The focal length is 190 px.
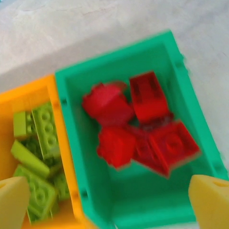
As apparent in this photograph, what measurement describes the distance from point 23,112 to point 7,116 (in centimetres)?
2.2

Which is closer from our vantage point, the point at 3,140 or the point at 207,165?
the point at 207,165

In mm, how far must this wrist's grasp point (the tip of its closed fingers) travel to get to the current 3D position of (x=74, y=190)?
91

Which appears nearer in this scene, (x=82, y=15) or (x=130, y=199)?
(x=130, y=199)

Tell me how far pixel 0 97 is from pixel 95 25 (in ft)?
0.55

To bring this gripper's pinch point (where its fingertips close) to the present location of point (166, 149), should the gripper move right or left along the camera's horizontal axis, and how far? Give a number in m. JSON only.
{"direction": "right", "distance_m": 0.049}

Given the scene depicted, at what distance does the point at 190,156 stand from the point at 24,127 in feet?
0.66

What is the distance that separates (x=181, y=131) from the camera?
0.17 meters

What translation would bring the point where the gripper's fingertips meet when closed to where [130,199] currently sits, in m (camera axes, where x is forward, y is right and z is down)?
(0.136, 0.022, 0.068)

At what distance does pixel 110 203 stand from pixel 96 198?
0.05 meters

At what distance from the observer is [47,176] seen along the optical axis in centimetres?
22.5

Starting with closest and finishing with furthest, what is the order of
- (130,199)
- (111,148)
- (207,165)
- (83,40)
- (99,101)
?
1. (207,165)
2. (111,148)
3. (99,101)
4. (130,199)
5. (83,40)

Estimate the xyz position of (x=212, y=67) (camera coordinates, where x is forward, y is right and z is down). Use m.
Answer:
(0.233, 0.120, -0.057)

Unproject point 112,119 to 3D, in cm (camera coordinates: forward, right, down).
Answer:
(21.4, -0.3, 0.6)

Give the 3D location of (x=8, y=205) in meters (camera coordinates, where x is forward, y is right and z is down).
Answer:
(0.073, -0.043, 0.037)

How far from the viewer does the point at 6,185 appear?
3.02 inches

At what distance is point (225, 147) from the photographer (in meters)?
0.22

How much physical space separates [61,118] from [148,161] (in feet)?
0.32

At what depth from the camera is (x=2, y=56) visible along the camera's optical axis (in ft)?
1.01

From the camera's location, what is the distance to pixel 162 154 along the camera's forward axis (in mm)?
165

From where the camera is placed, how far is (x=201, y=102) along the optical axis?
0.23m

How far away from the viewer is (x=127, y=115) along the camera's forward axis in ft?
0.70

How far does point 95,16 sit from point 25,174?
0.24m

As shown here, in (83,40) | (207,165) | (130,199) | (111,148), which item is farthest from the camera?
(83,40)

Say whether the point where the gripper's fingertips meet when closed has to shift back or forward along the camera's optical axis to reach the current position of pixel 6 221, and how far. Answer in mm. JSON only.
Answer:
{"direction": "back", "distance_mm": 20}

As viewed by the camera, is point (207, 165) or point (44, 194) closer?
point (207, 165)

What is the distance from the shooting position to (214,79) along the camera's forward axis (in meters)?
0.23
